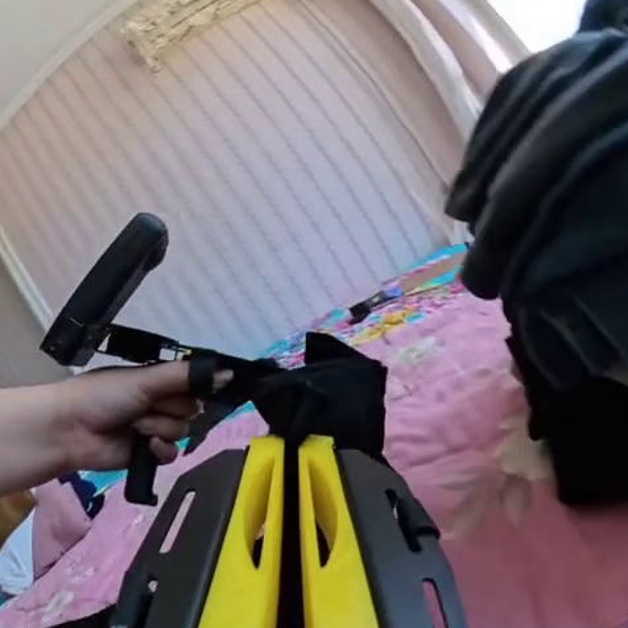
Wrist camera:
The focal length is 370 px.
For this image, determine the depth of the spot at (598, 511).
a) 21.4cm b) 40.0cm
a) 21.4cm
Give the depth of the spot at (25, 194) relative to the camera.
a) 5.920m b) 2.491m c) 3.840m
b) 2.491m
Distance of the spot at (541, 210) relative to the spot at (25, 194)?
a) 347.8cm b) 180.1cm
a) 347.8cm
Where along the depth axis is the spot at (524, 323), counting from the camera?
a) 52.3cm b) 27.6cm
b) 27.6cm
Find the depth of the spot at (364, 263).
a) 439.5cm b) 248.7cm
b) 248.7cm
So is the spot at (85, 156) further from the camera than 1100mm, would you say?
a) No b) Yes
b) Yes
